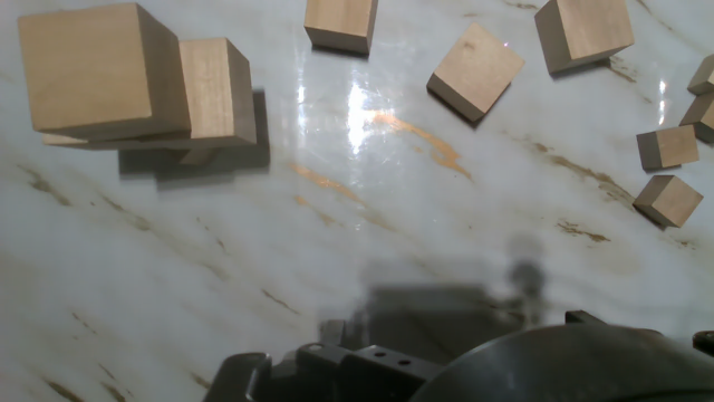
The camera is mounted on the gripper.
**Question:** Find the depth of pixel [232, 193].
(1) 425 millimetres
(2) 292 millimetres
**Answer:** 1

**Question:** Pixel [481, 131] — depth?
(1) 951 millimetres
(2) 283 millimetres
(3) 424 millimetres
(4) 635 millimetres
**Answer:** 3

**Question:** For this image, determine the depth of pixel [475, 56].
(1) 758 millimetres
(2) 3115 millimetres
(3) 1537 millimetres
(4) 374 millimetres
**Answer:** 4

